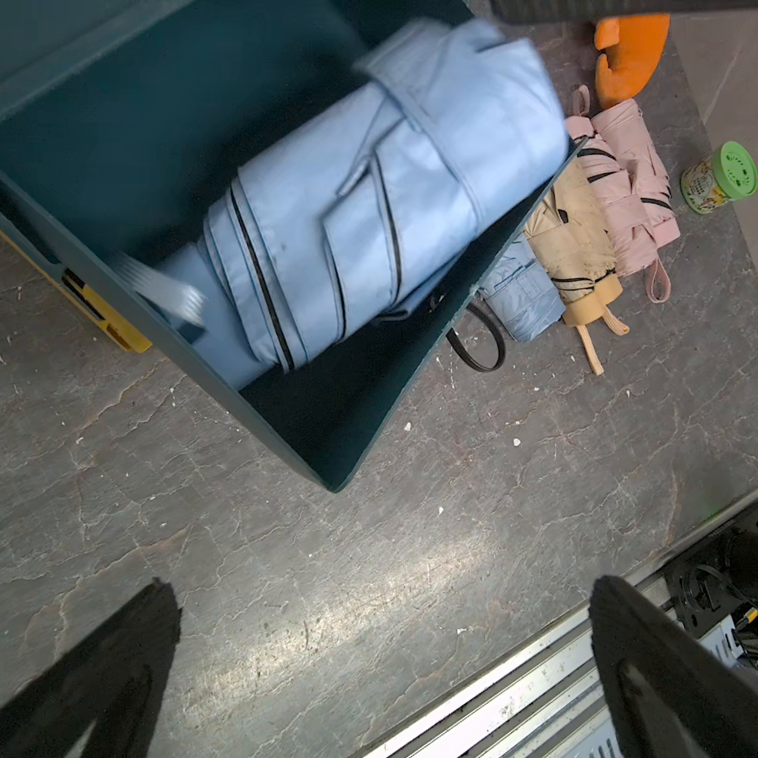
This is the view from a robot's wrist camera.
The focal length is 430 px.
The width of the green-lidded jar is 2 inches.
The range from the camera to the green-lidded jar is 20 inches.
